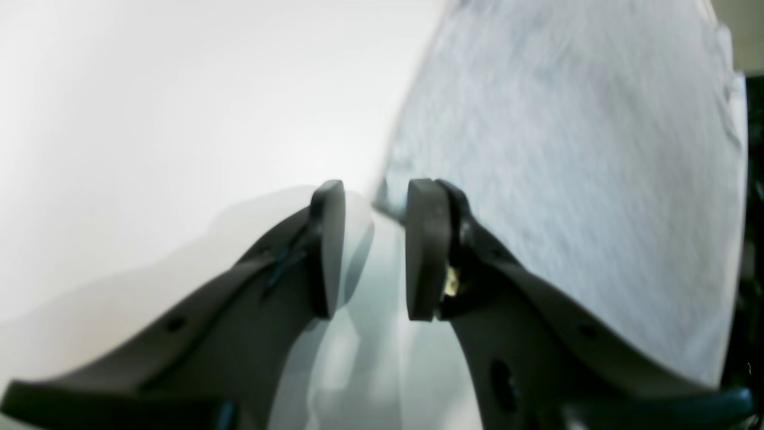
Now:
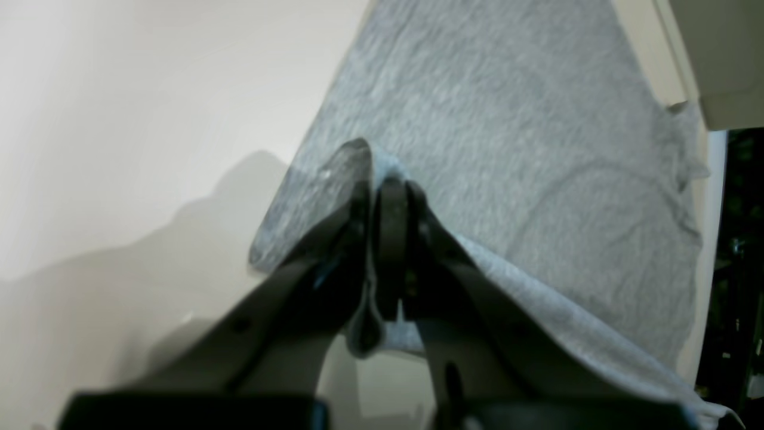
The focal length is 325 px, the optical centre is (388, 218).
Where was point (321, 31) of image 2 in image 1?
out of view
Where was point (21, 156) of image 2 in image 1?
out of view
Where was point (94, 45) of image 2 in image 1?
out of view
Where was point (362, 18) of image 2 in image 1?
out of view
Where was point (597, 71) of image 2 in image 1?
out of view
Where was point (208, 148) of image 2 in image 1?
out of view
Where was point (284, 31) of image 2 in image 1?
out of view
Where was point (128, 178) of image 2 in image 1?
out of view
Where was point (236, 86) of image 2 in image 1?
out of view
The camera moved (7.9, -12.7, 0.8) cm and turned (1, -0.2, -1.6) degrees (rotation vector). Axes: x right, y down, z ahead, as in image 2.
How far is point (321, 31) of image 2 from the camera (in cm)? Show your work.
Same point in image 1: out of view, so can't triangulate
Estimated depth: about 15.3 cm
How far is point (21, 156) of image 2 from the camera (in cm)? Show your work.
Same point in image 1: out of view, so can't triangulate
Estimated depth: about 9.7 cm
